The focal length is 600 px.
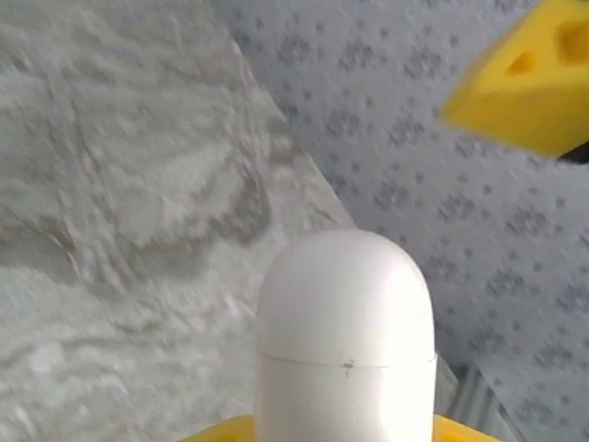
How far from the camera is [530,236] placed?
0.70 metres

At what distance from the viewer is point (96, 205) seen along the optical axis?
0.44m

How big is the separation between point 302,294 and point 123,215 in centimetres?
41.5

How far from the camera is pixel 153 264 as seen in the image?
453 millimetres

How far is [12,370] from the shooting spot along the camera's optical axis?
334mm

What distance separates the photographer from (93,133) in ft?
1.56

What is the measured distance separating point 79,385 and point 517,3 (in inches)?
23.57

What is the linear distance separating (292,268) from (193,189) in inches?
18.90

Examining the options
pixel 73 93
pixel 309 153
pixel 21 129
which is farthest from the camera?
pixel 309 153

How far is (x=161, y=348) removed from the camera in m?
0.42

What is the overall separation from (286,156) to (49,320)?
15.16 inches

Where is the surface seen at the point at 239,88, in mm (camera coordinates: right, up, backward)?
(-63, 153, -693)

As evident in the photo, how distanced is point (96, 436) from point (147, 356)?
2.72 inches

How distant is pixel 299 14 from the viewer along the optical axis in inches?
30.61

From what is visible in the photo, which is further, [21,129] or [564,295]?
[564,295]

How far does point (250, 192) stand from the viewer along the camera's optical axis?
60.2 centimetres

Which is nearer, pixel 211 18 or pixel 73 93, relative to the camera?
pixel 73 93

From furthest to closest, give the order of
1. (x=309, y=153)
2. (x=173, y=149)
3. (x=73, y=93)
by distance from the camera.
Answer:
(x=309, y=153)
(x=173, y=149)
(x=73, y=93)

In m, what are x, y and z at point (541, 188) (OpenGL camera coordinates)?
(0.285, 0.038, -0.674)

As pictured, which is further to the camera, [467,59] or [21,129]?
[467,59]

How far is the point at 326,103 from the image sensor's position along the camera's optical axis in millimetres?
794

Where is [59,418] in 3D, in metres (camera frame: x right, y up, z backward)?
(-0.133, -0.112, -0.339)

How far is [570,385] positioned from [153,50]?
0.61m
